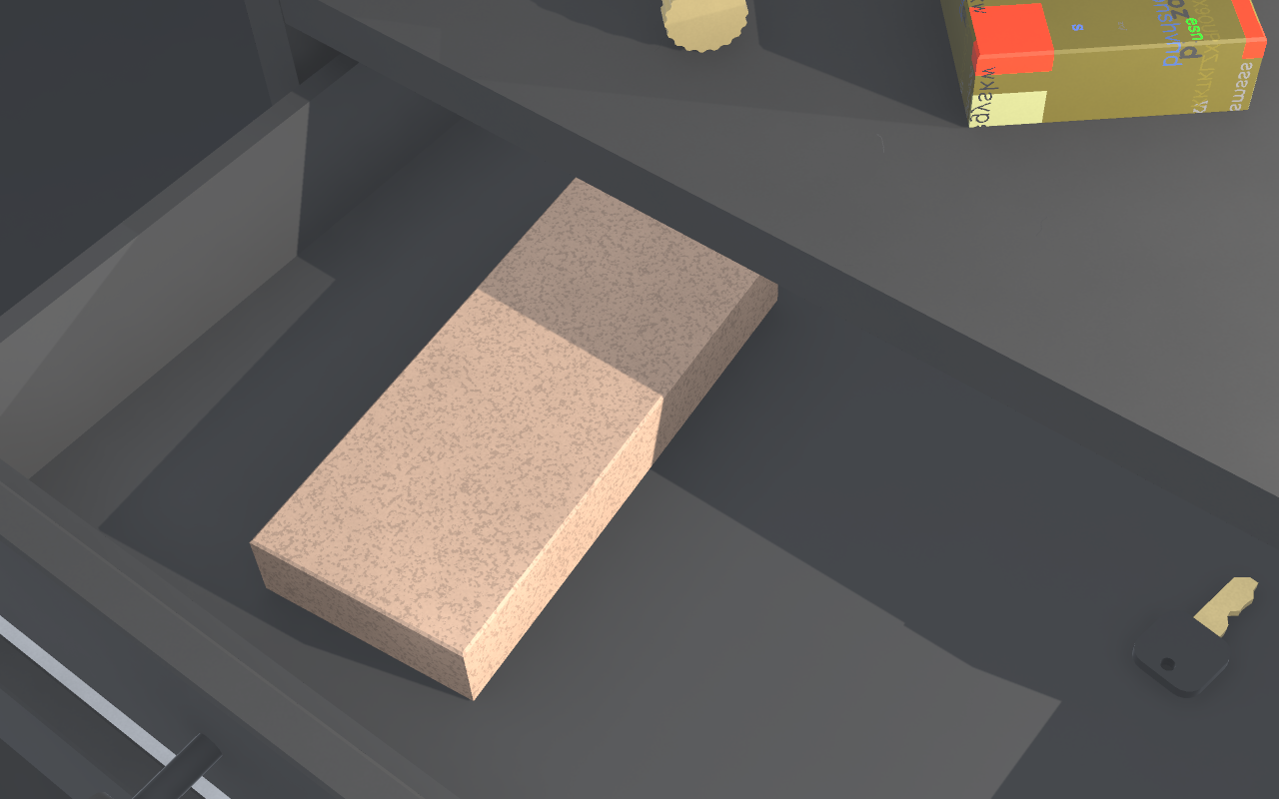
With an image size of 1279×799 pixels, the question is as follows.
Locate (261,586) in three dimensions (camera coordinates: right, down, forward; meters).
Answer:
(-0.107, 0.053, 0.521)

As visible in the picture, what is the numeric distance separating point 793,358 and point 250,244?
175mm

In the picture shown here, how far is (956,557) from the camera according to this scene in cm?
51.7

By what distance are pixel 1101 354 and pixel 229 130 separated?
845 millimetres

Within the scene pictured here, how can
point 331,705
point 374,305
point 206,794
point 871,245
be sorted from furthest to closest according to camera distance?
1. point 374,305
2. point 206,794
3. point 871,245
4. point 331,705

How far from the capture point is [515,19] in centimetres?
54.3

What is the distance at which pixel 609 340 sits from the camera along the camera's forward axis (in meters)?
0.542

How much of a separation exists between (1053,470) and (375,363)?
208mm

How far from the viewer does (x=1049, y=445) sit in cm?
54.0

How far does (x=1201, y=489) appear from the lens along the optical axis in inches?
17.26

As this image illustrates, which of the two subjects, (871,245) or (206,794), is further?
(206,794)

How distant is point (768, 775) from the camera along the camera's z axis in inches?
18.78

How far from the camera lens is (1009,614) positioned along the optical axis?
50.4 centimetres

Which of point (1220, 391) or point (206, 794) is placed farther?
point (206, 794)

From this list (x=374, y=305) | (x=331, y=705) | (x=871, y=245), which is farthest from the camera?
(x=374, y=305)

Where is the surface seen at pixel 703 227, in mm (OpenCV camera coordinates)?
(17, -47, 500)

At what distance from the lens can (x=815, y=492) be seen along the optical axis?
0.533 metres

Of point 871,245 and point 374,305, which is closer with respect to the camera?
point 871,245

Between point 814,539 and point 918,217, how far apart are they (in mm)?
99

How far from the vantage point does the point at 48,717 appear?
1.719 feet

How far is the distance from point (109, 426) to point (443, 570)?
5.26 inches

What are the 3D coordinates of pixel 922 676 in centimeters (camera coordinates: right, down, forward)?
(7.6, 7.4, 49.3)

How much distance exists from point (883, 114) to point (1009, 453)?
0.107m
